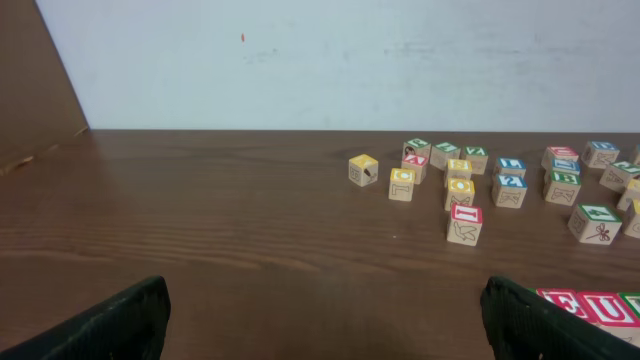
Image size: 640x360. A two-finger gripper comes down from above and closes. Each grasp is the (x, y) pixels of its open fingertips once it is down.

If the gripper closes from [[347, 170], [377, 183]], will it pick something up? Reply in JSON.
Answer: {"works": true}

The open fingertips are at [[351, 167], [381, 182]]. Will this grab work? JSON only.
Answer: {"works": true}

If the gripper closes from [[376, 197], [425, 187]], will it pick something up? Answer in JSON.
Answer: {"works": true}

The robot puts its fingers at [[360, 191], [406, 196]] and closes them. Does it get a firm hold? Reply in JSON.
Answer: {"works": false, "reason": "finger_hits_object"}

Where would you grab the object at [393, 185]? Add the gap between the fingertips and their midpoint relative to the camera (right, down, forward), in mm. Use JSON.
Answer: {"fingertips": [[381, 187], [421, 193]], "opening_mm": 50, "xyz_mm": [102, 13, 423]}

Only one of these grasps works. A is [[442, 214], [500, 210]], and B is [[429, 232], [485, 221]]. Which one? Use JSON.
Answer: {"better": "B", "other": "slips"}

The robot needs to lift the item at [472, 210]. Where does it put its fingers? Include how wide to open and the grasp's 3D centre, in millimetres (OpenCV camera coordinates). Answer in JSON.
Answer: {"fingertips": [[436, 226], [487, 235]], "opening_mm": 53, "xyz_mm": [152, 55, 354]}

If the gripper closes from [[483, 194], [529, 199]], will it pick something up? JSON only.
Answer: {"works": true}

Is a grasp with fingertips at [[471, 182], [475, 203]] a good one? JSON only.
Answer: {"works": false, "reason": "misses"}

